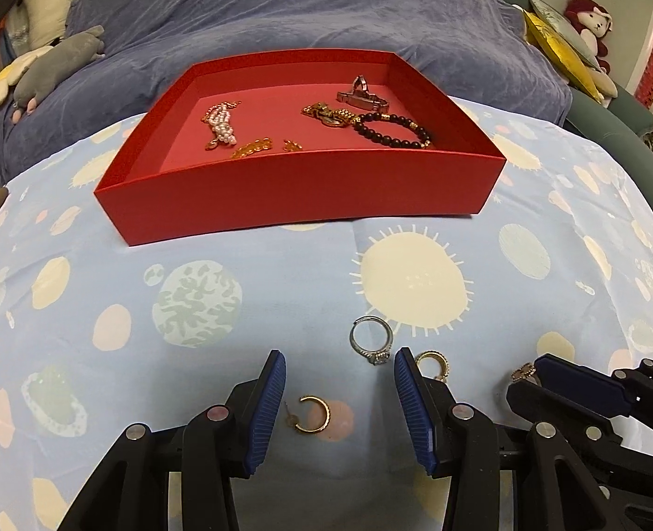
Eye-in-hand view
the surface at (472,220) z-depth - 7 inches.
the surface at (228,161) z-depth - 5 inches.
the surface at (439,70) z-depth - 25 inches.
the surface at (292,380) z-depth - 5 inches.
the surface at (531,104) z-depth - 27 inches.
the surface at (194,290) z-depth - 6 inches.
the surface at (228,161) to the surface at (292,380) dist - 4 inches.
